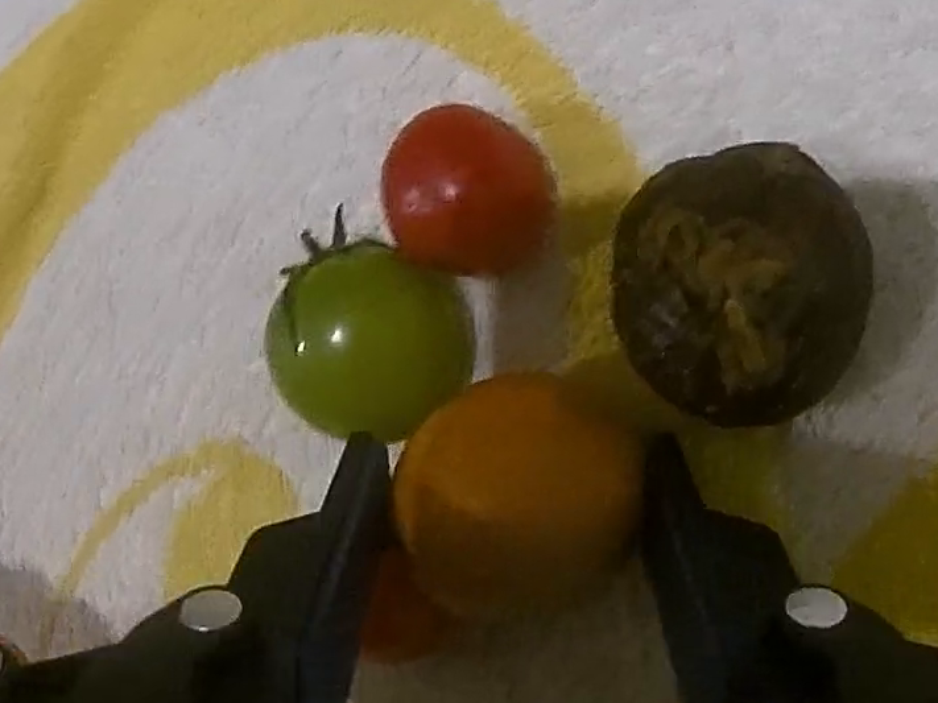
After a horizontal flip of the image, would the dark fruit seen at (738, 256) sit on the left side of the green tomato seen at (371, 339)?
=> yes
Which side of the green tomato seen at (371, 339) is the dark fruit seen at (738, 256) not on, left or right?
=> left
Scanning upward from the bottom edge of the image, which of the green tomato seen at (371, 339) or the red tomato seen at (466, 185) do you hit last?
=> the red tomato
